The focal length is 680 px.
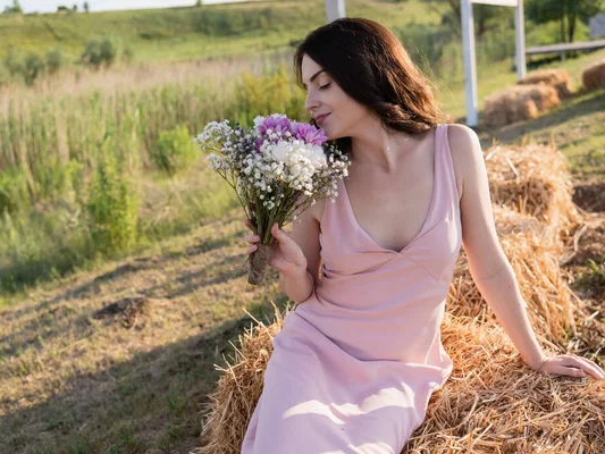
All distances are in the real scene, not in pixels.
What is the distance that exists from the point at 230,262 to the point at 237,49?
35.2 meters

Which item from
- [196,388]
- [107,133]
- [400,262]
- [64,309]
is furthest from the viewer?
[107,133]

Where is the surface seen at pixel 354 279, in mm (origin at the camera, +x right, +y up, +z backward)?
(171, -173, -2243)

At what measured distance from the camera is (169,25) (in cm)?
5026

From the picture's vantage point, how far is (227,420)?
252 centimetres

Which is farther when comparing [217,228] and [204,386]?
[217,228]

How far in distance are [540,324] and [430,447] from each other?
1.54 m

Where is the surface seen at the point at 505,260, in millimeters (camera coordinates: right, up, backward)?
(678, -112, -2281)

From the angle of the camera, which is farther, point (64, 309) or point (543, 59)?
point (543, 59)

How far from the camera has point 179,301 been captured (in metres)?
4.81

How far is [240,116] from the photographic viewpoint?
10.3m

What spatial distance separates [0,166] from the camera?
839 centimetres

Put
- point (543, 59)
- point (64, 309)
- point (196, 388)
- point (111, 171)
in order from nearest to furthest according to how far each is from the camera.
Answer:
point (196, 388), point (64, 309), point (111, 171), point (543, 59)

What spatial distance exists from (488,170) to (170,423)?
2.76 m

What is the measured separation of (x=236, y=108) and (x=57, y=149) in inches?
115

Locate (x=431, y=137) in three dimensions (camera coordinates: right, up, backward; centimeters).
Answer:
(45, 31, -237)

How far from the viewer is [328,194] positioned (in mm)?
2135

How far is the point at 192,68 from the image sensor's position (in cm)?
1229

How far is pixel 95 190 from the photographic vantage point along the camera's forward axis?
6042mm

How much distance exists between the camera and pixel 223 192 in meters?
7.38

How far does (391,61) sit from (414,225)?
54 cm

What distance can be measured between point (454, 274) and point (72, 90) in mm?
7699

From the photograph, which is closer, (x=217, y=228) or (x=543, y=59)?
(x=217, y=228)
